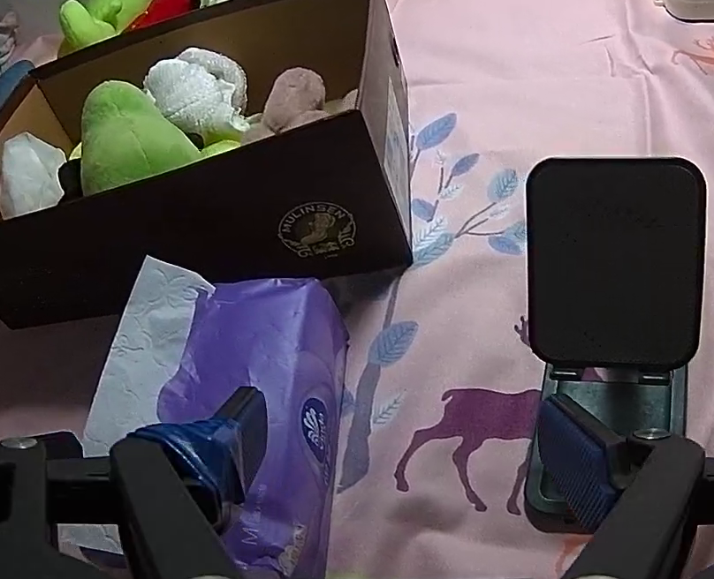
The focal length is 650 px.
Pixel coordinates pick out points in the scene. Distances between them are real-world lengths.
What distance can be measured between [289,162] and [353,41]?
0.212 m

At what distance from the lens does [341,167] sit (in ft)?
1.119

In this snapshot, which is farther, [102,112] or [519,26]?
[519,26]

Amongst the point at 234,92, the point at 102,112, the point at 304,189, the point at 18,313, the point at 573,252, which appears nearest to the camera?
the point at 573,252

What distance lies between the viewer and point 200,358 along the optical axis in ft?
0.988

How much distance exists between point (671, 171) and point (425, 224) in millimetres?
209

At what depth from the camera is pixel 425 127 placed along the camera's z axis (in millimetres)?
489

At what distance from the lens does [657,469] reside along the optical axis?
3.20 inches

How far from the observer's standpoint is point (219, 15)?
0.489 m

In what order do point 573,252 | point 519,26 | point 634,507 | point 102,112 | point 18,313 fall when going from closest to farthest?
point 634,507 → point 573,252 → point 102,112 → point 18,313 → point 519,26

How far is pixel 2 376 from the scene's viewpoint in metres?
0.441

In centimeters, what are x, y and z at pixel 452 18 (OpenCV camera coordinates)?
(9.0, -26.0, 59.1)

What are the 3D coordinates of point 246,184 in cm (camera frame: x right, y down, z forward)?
(-5.9, -5.5, 34.3)

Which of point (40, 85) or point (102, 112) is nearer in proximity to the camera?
point (102, 112)

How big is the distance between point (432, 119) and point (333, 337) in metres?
0.229

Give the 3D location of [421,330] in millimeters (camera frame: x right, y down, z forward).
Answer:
(35, 23, 365)

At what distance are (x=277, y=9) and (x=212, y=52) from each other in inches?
2.42

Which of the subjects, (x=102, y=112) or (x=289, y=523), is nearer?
(x=289, y=523)

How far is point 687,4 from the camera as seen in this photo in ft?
1.574

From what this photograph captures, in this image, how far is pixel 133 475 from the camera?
0.083 m

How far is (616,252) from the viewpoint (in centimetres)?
24.3

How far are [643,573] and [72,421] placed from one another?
39.7 centimetres

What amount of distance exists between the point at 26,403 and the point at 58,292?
3.21 inches
